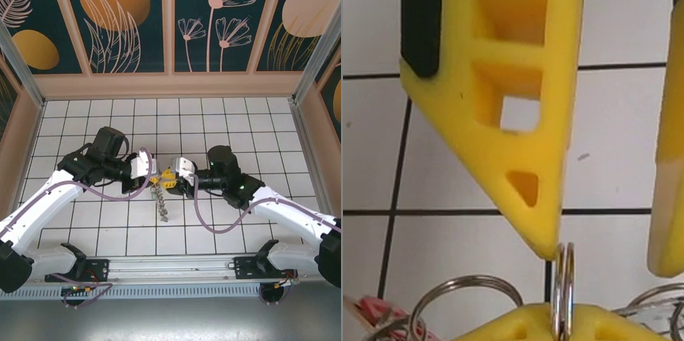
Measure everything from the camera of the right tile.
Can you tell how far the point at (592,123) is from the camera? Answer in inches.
approx. 13.7 inches
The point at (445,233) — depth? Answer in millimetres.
approx. 342 millimetres
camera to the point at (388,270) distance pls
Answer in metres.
approx. 0.341 metres
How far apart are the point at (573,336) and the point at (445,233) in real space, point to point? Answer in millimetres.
approx. 266 millimetres
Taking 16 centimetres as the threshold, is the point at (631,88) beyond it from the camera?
yep
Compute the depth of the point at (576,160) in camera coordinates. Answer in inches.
approx. 13.5 inches
